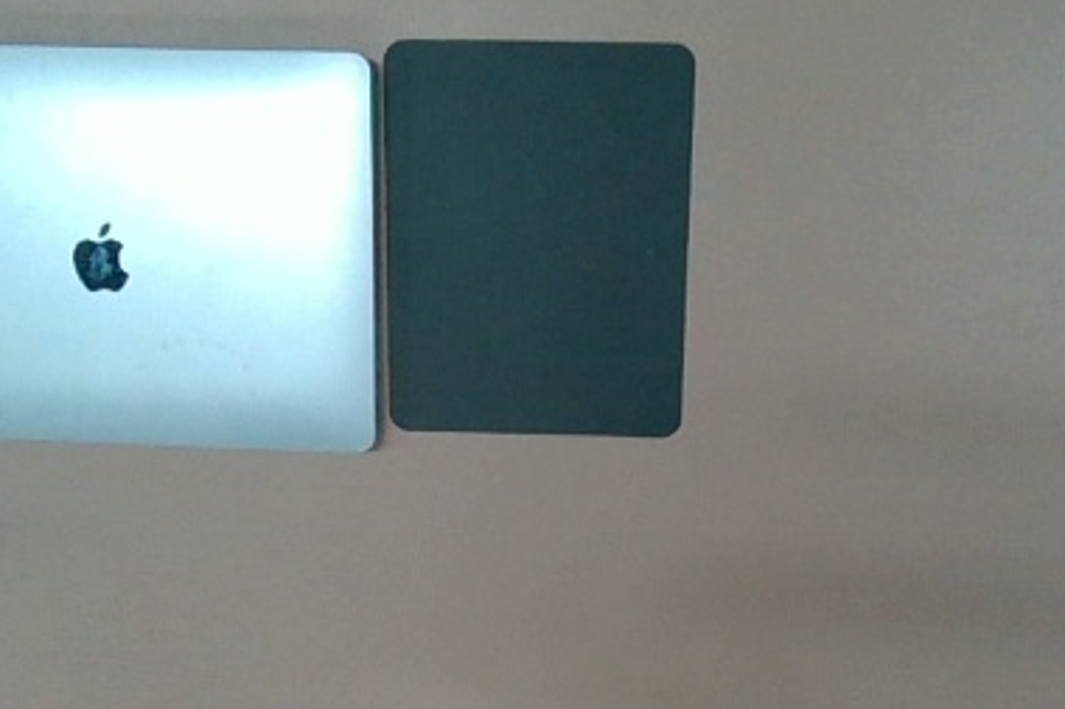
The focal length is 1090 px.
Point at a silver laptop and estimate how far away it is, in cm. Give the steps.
Location: (91, 245)
Edge pixels: (87, 441), (97, 49)
Apparent size = √((97 - 87)² + (441 - 49)²) = 392 px
True size ≈ 21.1 cm
Distance from the camera = focal length × true size / apparent size = 1090 × 21.1 / 392 = 58.7 cm
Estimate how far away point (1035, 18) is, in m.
0.56
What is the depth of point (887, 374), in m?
0.60
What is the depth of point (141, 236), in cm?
58.5
